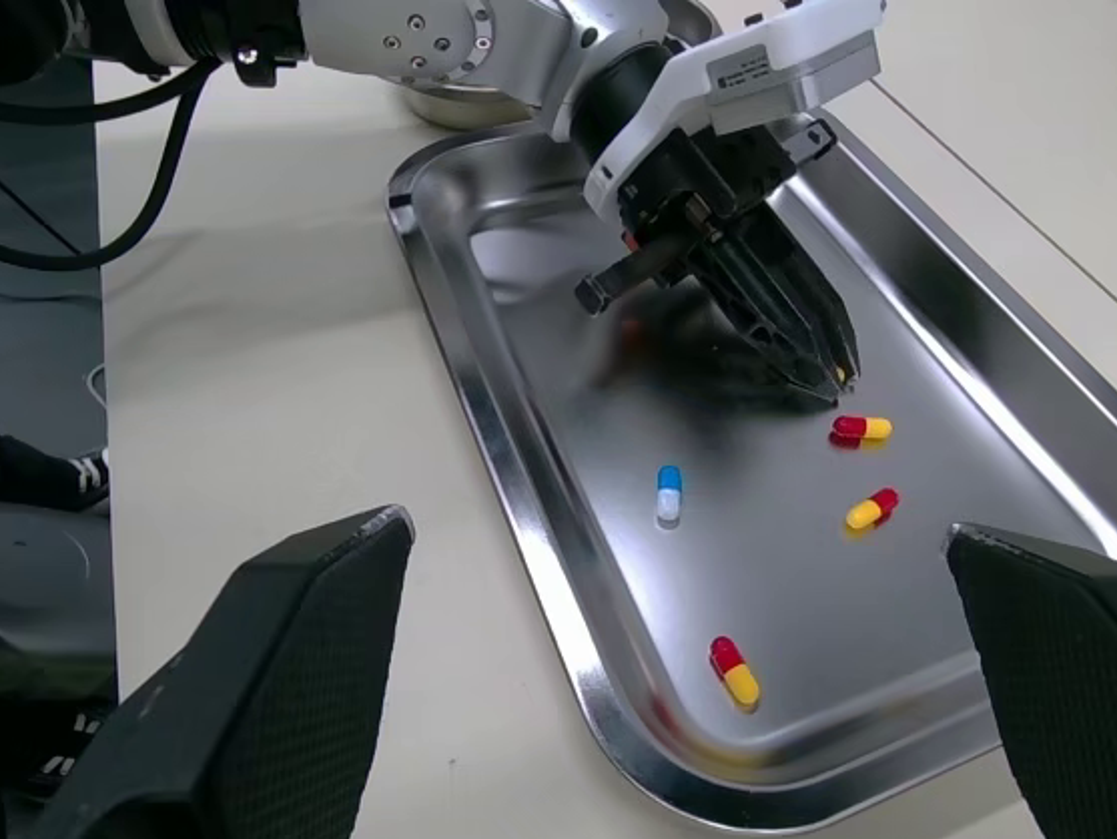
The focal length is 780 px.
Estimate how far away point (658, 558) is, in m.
0.256
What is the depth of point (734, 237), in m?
0.277
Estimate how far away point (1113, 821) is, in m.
0.069
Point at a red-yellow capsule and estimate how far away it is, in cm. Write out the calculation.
Pixel: (734, 673)
Edges: (715, 640), (755, 707)
Span in the image = √((755 − 715)² + (707 − 640)²) = 78 px
Physical span ≈ 2.3 cm
Depth = focal length × physical span / span in the image = 780 × 2.3 / 78 = 23.0 cm
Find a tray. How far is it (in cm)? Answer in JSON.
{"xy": [1015, 440], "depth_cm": 28.4}
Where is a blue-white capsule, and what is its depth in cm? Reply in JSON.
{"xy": [668, 480], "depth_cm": 26.9}
